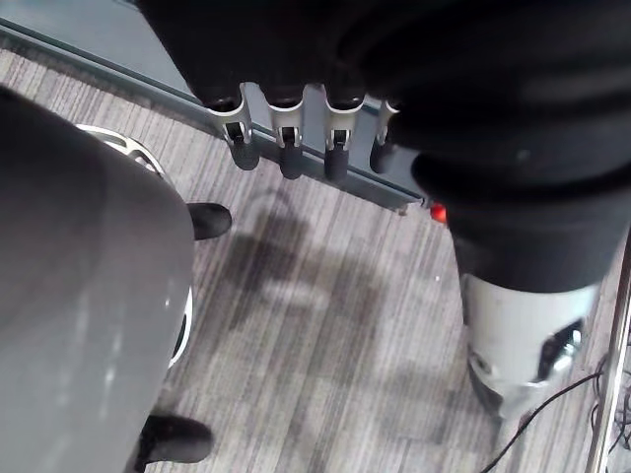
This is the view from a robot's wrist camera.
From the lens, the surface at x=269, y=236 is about 0.605 m away.
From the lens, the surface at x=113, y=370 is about 0.146 m away.
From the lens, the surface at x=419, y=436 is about 0.673 m away.
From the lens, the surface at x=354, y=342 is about 0.644 m away.
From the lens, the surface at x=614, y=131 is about 0.052 m away.
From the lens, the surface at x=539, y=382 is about 0.103 m away.
